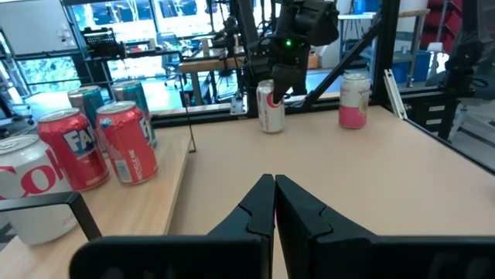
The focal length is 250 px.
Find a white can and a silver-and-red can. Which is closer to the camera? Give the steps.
White can: pixel (271, 109), depth ≈ 60.5 cm
Silver-and-red can: pixel (121, 119), depth ≈ 34.6 cm
Comparison: 34.6 < 60.5
Answer: silver-and-red can
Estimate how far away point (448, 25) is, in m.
2.639
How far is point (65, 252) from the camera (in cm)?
28.5
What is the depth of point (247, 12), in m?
0.663
